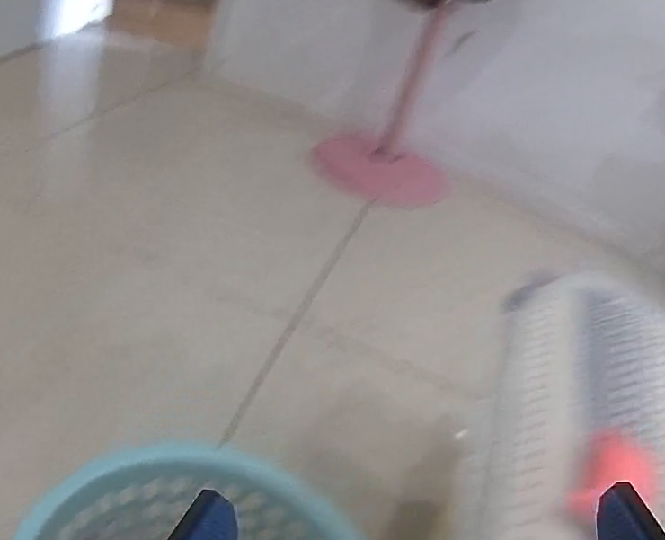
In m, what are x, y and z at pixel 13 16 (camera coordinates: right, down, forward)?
(-1.167, -0.936, 1.593)

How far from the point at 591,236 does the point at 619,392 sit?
4.583ft

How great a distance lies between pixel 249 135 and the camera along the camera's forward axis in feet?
4.942

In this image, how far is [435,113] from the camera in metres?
1.605

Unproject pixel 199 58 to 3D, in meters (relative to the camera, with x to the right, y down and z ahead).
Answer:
(-0.526, -0.812, 1.975)

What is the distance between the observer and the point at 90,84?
157.0 cm

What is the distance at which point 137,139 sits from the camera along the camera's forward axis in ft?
4.385

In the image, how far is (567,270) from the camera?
4.526ft

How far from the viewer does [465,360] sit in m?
0.973

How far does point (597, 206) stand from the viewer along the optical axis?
1.562 m

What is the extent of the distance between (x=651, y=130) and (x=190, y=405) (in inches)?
56.22

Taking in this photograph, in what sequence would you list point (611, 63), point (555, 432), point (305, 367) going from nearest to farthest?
point (555, 432) → point (305, 367) → point (611, 63)

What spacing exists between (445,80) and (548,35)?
0.331m

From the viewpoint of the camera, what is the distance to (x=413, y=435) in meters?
0.804

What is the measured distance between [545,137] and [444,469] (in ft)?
3.706

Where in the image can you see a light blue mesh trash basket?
(276, 503)

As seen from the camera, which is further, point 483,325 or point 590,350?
point 483,325
